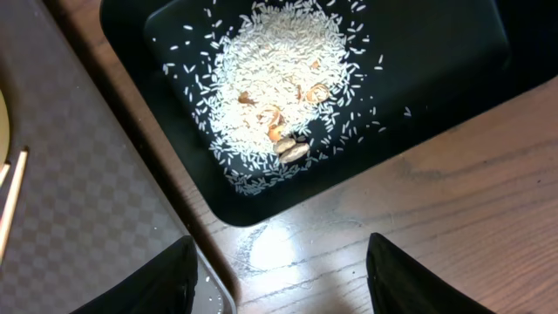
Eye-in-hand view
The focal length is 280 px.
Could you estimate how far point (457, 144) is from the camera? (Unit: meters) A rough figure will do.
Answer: Approximately 0.24 m.
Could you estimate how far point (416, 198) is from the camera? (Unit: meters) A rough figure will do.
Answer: Approximately 0.25 m.
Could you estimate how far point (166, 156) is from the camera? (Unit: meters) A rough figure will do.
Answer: Approximately 0.25 m.
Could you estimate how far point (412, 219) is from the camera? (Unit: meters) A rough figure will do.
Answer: Approximately 0.26 m.
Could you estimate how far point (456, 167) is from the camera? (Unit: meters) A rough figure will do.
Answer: Approximately 0.24 m.
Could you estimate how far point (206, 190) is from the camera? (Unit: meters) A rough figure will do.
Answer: Approximately 0.21 m.
